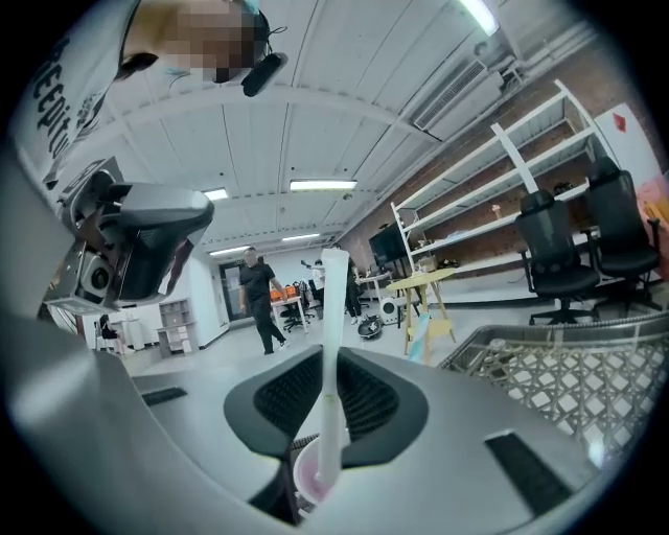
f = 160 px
1. The spot at (289, 173) is how far from the camera? I need it in m. A rough figure will do.
2.2
2. Depth estimate for the spot at (373, 335), please. I need it in m. A rough figure will do.
1.8
3. How far is the spot at (198, 324) from where the picture was taken? I need it in m. A rough figure will do.
2.6
4. Which of the two, the spot at (234, 188) or the spot at (203, 258), is further from the camera?
spot at (203, 258)
5. From this vantage point, how far off is the spot at (229, 291)? I need it in m. A rough figure will do.
4.4
6. the depth at the spot at (479, 240)? I need it in m. A rough figure will do.
1.7
